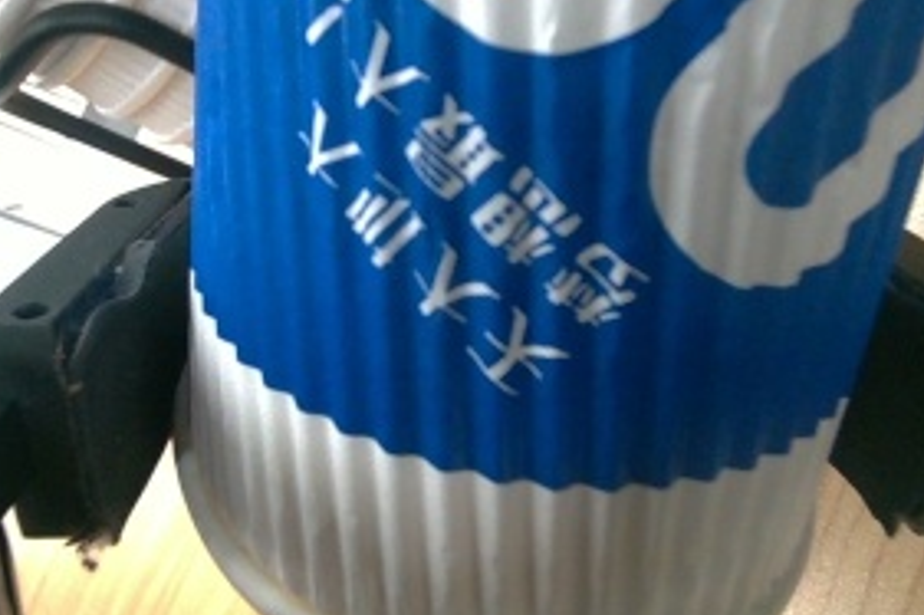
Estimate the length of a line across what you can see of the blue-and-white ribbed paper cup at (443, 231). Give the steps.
Actual size ≈ 6.0 cm
Edge pixels: (195, 231), (899, 231)
Size in pixels = 899 − 195 = 704 px
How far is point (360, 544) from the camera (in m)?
0.06
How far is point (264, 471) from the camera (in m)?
0.07
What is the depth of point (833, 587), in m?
0.12
